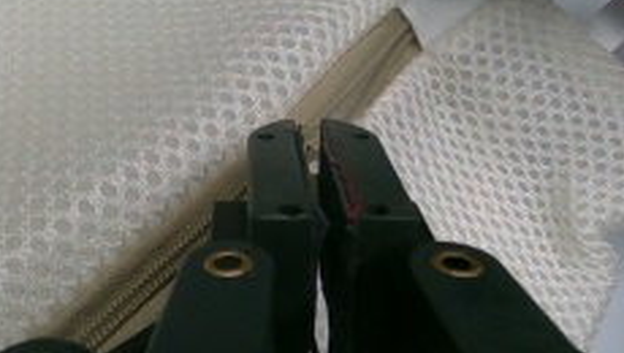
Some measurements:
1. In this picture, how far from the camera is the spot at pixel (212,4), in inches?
Roughly 5.7 inches.
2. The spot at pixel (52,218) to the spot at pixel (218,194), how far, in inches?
Roughly 1.3 inches.
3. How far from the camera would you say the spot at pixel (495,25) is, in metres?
Roughly 0.162 metres.
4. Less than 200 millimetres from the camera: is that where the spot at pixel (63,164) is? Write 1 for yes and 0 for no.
1
